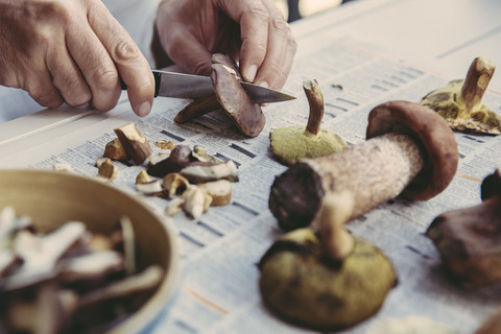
What is the Euclidean distance between pixel (328, 214) and the white mushroom slice near (91, 265)? Write numbers in words.
Thirteen centimetres.
What's the depth of the knife in this frame? Write numbers in words.
Sixty-one centimetres.
depth of the mushroom near (372, 166)
Write numbers in words.
Forty-seven centimetres.
I'd like to know the distance between the mushroom near (372, 166) and the knife near (206, 87). Write numbers in words.
Nineteen centimetres.
camera distance: the brown mushroom cap near (425, 139) less than the white mushroom slice near (91, 265)?
No.
distance camera pixel (380, 54)
Write numbers in words.
Seventy-four centimetres.
Please report the distance between the lens and pixel (328, 214). Write numbers in words.
Forty centimetres.
If you measured from the camera, how much farther would pixel (305, 33) be than pixel (199, 82)? Write numbers in words.
Seventeen centimetres.
